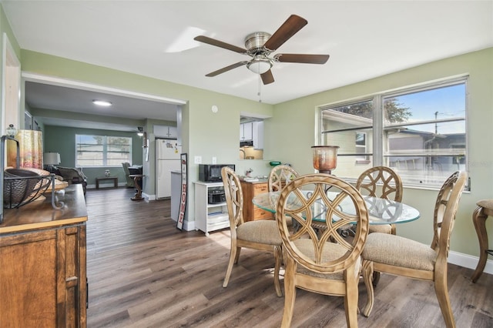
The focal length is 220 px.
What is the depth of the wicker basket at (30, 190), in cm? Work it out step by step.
Endpoints: (3, 187), (50, 187)
True size ~ 24.1 cm
Size in the image = 50 - 3 = 47 px
Distance from the camera = focal length * true size / size in the image = 220 * 24.1 / 47 = 112.8 cm
